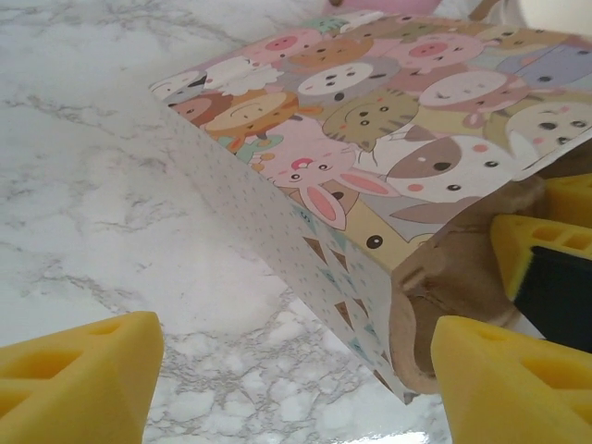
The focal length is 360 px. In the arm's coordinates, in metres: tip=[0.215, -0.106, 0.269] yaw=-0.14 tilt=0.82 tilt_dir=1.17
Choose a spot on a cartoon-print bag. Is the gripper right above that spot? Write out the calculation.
Cartoon-print bag: pixel (370, 120)
Going straight down, the gripper lands at: (226, 325)
Offset right in the image: about 0.051 m
Offset up in the image: about 0.102 m
Image right, in the arm's axes = (cos(yaw), sin(yaw)) = (cos(-0.14), sin(-0.14)) = (0.990, -0.140)
Image up, in the arm's axes = (-sin(yaw), cos(yaw)) = (0.140, 0.990)
Move = offset right * image right + offset up * image up = 0.051 * (0.990, -0.140) + 0.102 * (0.140, 0.990) = (0.065, 0.094) m
Goal = tip + move = (0.215, -0.106) + (0.065, 0.094) = (0.280, -0.012) m
Distance to move = sqrt(0.065^2 + 0.094^2) = 0.114 m
Lined up (within 0.02 m)? 0.114 >= 0.02, so no
